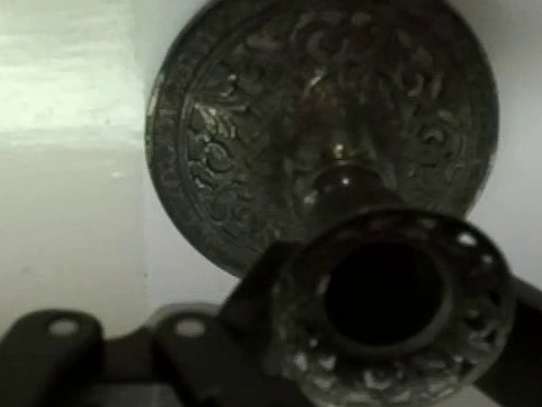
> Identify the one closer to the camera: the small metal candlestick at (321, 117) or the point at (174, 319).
the point at (174, 319)
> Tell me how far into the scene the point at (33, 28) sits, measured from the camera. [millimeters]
211 mm
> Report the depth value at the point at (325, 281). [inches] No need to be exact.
6 in
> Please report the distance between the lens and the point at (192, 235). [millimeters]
229 mm
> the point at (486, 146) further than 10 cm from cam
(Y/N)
Y
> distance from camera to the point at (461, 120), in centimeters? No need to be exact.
22 cm
